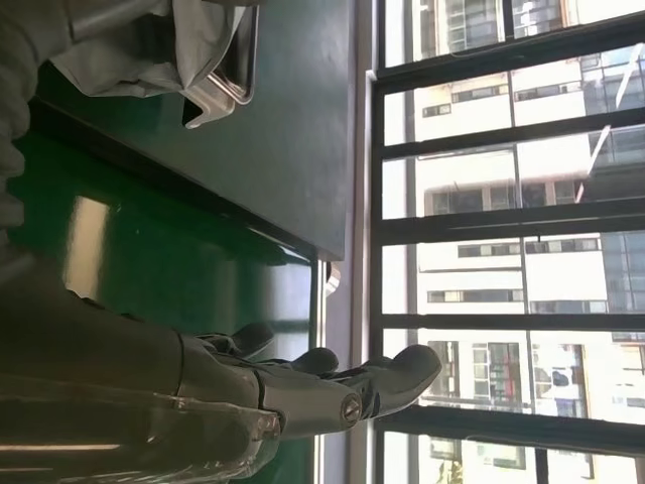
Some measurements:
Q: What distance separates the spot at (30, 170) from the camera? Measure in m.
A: 0.3 meters
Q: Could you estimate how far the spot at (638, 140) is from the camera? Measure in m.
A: 1.6 meters
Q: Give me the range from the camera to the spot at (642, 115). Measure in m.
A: 1.6 meters
